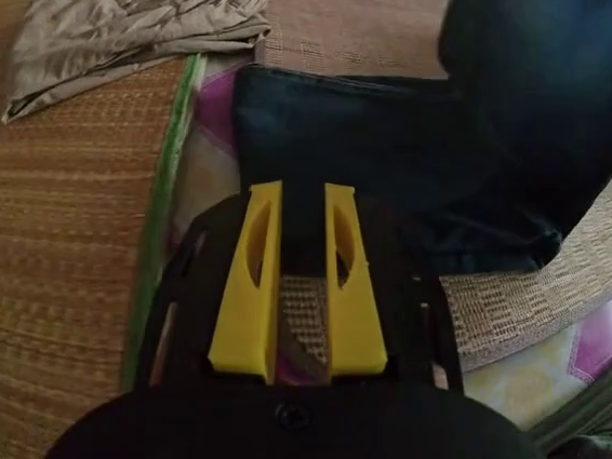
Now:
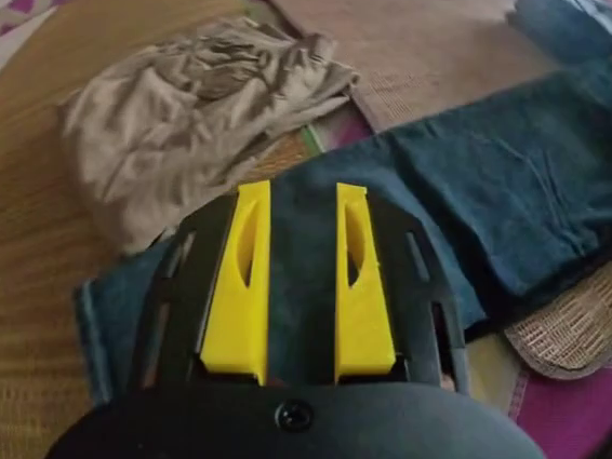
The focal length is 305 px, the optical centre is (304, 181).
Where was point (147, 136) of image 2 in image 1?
[72, 30]
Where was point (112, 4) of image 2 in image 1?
out of view
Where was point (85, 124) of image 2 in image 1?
[38, 14]
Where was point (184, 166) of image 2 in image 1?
[71, 49]
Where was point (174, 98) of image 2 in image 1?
[110, 10]
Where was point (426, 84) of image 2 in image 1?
[340, 57]
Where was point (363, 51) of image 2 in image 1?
[302, 20]
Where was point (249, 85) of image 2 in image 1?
[161, 9]
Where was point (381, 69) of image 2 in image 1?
[305, 36]
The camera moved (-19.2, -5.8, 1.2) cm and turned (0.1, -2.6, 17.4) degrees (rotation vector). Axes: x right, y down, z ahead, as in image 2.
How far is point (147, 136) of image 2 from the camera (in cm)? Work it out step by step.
Same point in image 1: (72, 30)
Lens distortion: too large to triangulate
Depth ≈ 35.5 cm
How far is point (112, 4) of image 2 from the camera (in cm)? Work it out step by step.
Same point in image 1: out of view, so can't triangulate
Depth ≈ 95.9 cm
